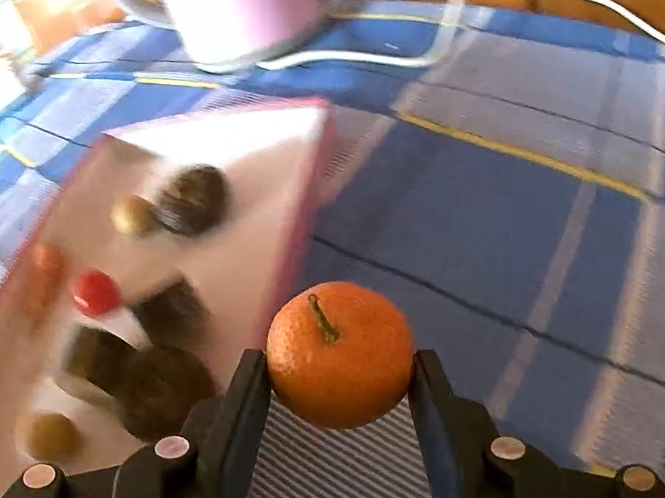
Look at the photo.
Question: Under the convention that brightness falls off with distance from the lens in a depth image, which object shows up more brightly, the dark disc-shaped fruit @ (x=194, y=200) or the orange @ (x=338, y=342)?
Answer: The orange.

Question: If this photo were rotated a quarter turn counterclockwise, would the orange @ (x=338, y=342) end up below or above the dark disc-shaped fruit @ (x=194, y=200)?
Answer: Above.

Question: To get the dark disc-shaped fruit @ (x=194, y=200) sliding toward the orange @ (x=338, y=342), which side of it do I hit, left or right, camera view?
Answer: Left.

